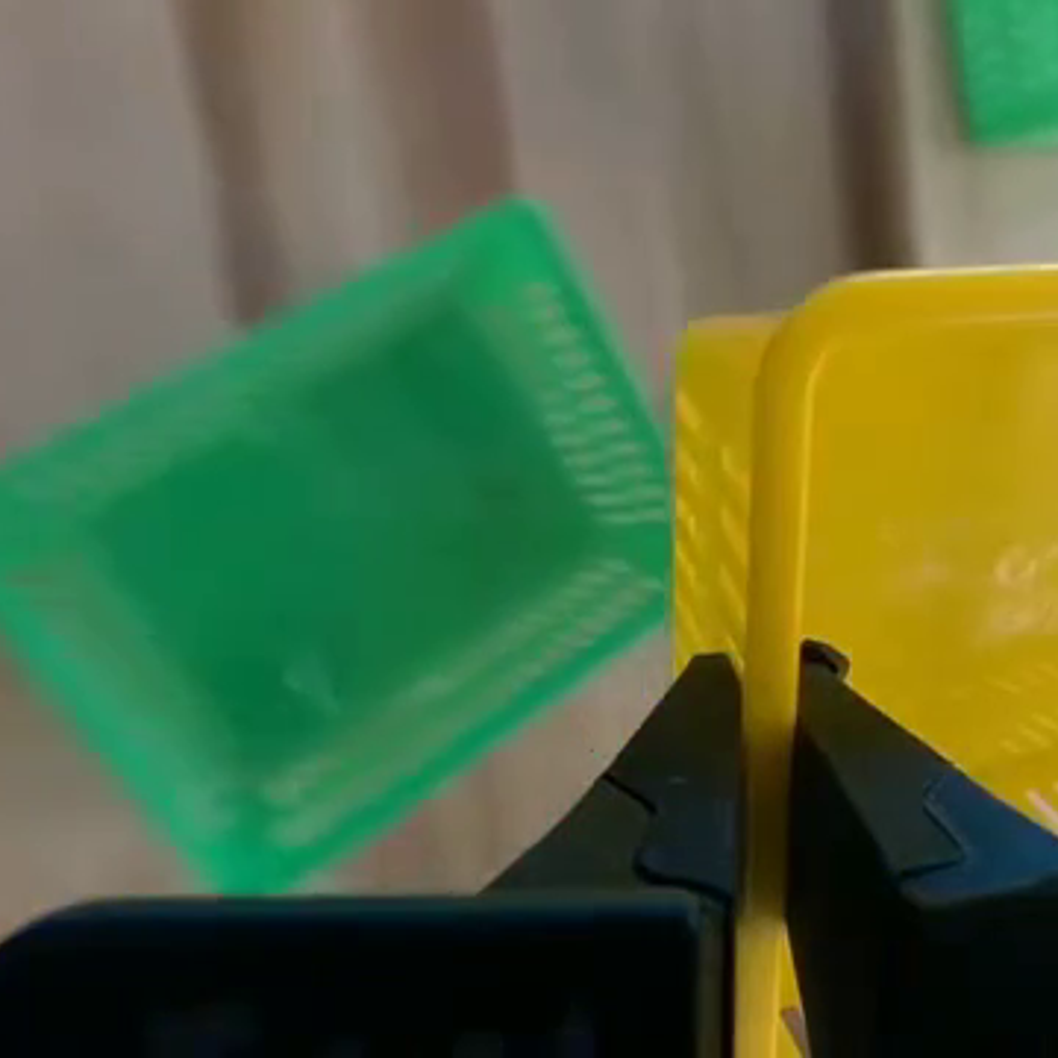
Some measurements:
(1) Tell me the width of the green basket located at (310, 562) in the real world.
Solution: 18.5 centimetres
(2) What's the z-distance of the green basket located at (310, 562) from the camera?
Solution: 27.1 centimetres
